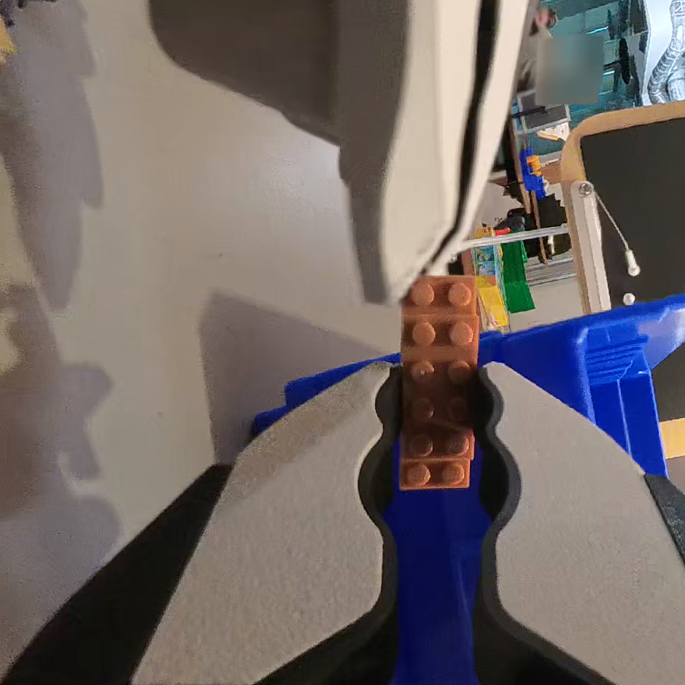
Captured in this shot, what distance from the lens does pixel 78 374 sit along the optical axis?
169 millimetres

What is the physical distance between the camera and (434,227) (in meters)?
0.114

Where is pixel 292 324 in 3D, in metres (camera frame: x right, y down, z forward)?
(-0.020, -0.007, 0.288)

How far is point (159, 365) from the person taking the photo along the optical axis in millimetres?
198

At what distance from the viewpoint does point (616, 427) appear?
1.356 ft

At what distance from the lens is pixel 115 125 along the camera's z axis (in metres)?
0.209

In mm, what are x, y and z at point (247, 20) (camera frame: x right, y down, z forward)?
(-14, -55, 113)

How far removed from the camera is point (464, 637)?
17.2cm

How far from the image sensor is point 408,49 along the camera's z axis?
9.4cm

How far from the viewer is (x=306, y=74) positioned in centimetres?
10.9

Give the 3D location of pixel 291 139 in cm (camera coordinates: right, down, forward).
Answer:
(-2.2, -10.6, 33.7)

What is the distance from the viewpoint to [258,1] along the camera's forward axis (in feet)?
0.365
